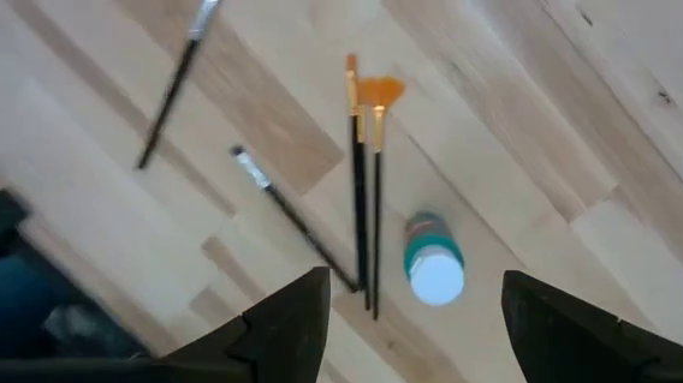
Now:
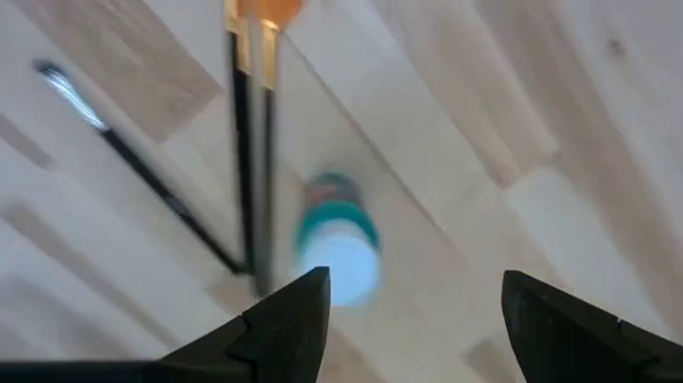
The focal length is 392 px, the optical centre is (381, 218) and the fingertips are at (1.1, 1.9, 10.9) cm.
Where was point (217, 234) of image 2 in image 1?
[340, 261]
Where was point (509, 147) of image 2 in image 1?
[571, 185]
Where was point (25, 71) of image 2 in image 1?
[224, 155]
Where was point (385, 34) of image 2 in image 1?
[463, 104]
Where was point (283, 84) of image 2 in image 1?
[387, 147]
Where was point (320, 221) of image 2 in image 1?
[419, 247]
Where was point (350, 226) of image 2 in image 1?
[442, 250]
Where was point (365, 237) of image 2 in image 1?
[454, 257]
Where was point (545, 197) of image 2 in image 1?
[608, 226]
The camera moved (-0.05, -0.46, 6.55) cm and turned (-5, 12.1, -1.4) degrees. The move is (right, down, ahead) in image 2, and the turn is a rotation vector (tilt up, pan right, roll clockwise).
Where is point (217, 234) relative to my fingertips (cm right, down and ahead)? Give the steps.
Same point in image 1: (340, 261)
Lens distortion: small
Without the rotation = (340, 261) rotated by (5, -12.1, 1.4) degrees = (253, 226)
Disparity in x = 253 - 217 = 36 px
Pixels from centre = 253 - 381 = -128 px
Depth = (focal length · move right - pixels from centre · move ahead) / disparity = (392 · (-0.05) - (-128) · 6.55) / 36 = (-19.6 - (-838.4)) / 36 = 818.8 / 36 = 22.7 cm
Right of the camera = (x - centre x) · depth / focal length = (217 - 381) · 22.7 / 392 = -9.5 cm
Down from the camera = (y - centre y) · depth / focal length = (234 - 218) · 22.7 / 392 = 0.9 cm
From the fingertips = (right, down, depth) - fingertips = (-9.5, 0.9, 22.7) - (1.1, 1.9, 10.9) = (-10.6, -1.0, 11.8) cm
If I closed now, would that point be between the fingertips? no
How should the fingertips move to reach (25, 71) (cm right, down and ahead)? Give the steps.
Same point in image 1: (224, 155)
Lens distortion: small
Without the rotation = (224, 155) rotated by (5, -12.1, 1.4) degrees = (115, 104)
Disparity in x = 115 - 25 = 90 px
Pixels from centre = 115 - 381 = -266 px
Depth = (focal length · move right - pixels from centre · move ahead) / disparity = (392 · (-0.05) - (-266) · 6.55) / 90 = (-19.6 - (-1742.3)) / 90 = 1722.7 / 90 = 19.1 cm
Right of the camera ≈ -17.5 cm
Down from the camera ≈ -7.3 cm
From the fingertips = (right, down, depth) - fingertips = (-17.5, -7.3, 19.1) - (1.1, 1.9, 10.9) = (-18.6, -9.2, 8.2) cm
If I closed now, would that point be between the fingertips? no
